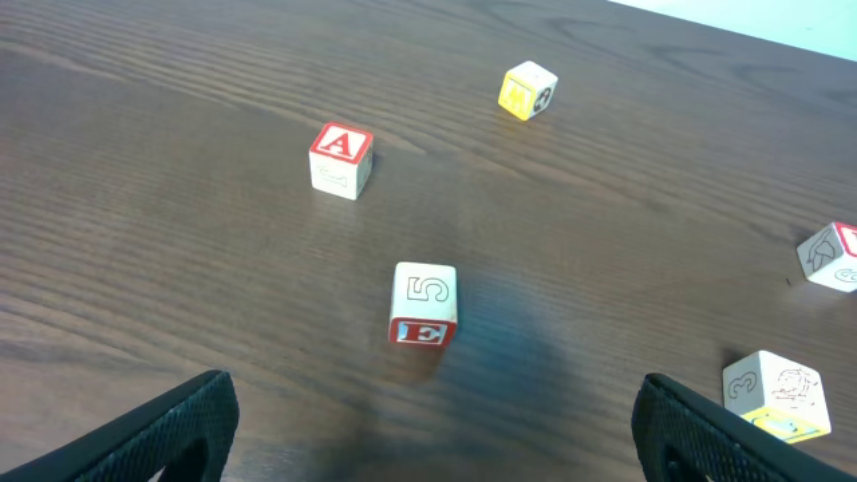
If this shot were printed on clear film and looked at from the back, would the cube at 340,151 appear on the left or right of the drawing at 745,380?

Right.

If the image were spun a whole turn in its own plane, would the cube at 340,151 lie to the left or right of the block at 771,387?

Left.

